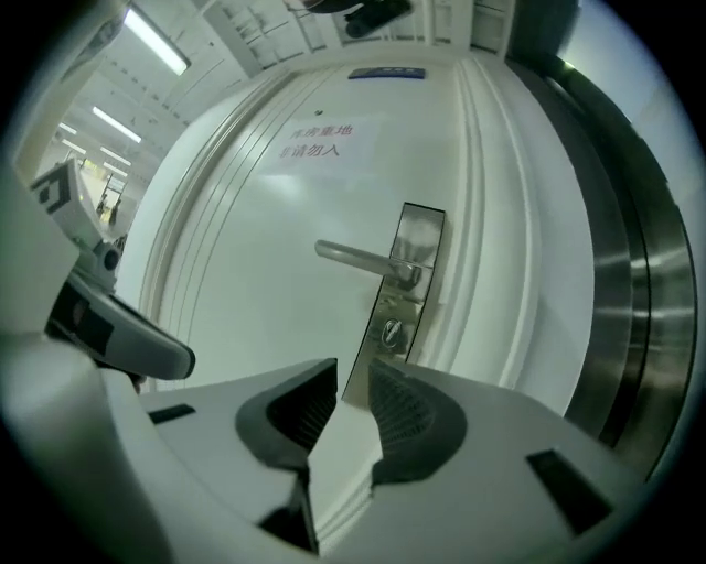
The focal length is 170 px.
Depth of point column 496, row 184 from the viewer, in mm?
around 202 mm

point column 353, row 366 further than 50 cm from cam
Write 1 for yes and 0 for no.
0

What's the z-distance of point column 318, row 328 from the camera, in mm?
around 263 mm

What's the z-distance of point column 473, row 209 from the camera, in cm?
around 21.4 cm

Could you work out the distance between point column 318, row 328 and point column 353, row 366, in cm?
around 8.2 cm

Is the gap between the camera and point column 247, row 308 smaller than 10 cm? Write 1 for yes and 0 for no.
0

